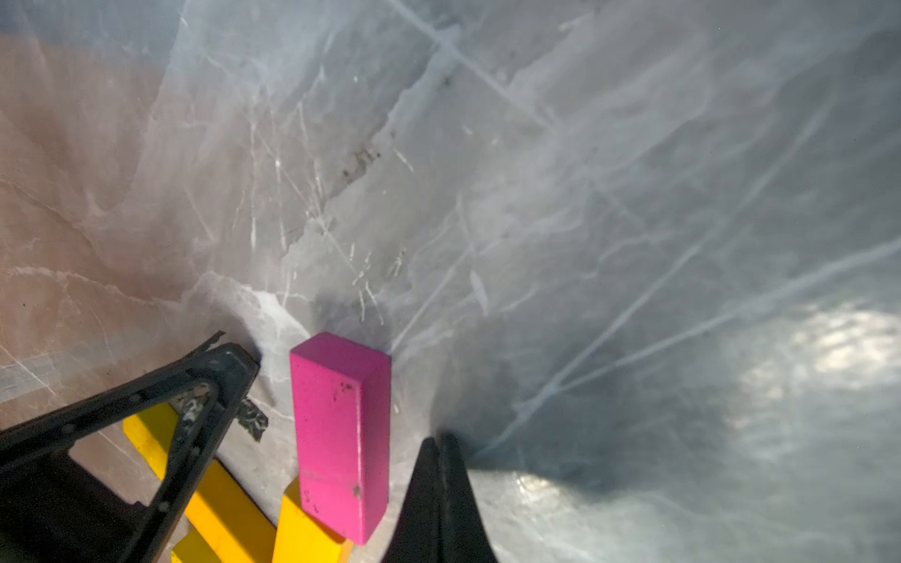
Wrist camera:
The pink brick located at (341, 428) lies at roughly 96 mm from the camera.
The width across the pink brick located at (341, 428) works out to 31 mm.
Physically, the pink brick located at (341, 428) is about 64 mm in length.
